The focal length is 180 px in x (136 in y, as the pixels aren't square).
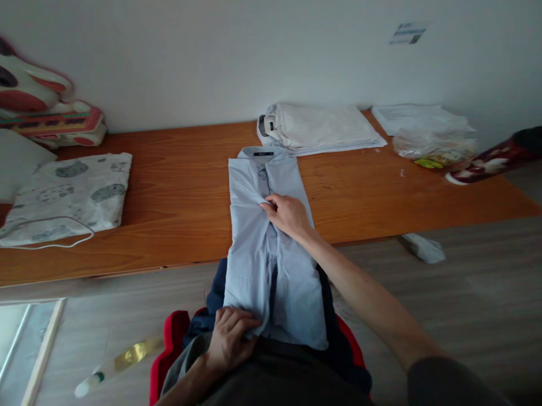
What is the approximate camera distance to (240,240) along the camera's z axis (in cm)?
37.8

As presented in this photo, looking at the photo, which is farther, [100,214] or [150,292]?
[150,292]

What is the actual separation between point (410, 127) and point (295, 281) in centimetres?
65.3

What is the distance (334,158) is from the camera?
56.1 cm

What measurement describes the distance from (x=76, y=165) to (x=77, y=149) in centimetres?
12.4

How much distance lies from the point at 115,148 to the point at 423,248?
4.715 feet

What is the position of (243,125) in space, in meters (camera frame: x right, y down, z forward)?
(-0.098, -0.357, 0.606)

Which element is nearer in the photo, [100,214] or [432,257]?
[100,214]

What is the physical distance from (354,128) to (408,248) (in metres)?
0.840

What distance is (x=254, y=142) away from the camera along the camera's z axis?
574mm

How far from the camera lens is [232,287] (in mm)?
384

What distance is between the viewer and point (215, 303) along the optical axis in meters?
0.430

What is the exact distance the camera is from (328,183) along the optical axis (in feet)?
1.651

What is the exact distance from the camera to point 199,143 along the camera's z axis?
551mm

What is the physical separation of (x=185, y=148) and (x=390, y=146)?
0.643 metres

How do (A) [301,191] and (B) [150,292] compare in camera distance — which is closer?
(A) [301,191]

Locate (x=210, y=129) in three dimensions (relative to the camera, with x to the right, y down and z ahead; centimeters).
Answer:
(-21.1, -33.6, 58.6)

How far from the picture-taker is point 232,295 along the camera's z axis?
0.390m

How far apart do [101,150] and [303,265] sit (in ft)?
2.478

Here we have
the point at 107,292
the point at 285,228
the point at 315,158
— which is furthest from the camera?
the point at 107,292

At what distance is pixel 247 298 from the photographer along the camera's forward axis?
37.9cm

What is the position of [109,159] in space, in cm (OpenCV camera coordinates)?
(-48.2, -17.4, 47.3)

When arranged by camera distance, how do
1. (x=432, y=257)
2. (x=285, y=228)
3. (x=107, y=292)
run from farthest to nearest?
1. (x=432, y=257)
2. (x=107, y=292)
3. (x=285, y=228)
